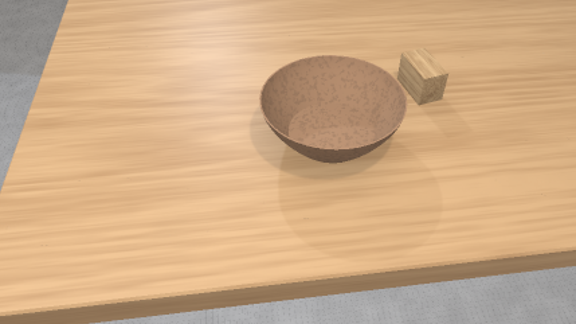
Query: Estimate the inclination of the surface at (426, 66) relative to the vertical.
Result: ~90 degrees
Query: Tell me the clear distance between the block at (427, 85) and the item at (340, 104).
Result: ~1.5 in
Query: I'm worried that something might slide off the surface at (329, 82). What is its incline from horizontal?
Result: ~56 degrees
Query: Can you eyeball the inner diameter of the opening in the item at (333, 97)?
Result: ~5.1 in
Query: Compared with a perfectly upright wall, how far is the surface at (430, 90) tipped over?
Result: ~0 degrees
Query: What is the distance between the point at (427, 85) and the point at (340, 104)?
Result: ~3.5 in
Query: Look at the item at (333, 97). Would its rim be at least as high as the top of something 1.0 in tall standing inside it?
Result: yes
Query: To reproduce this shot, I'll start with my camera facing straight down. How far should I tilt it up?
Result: ~44 degrees
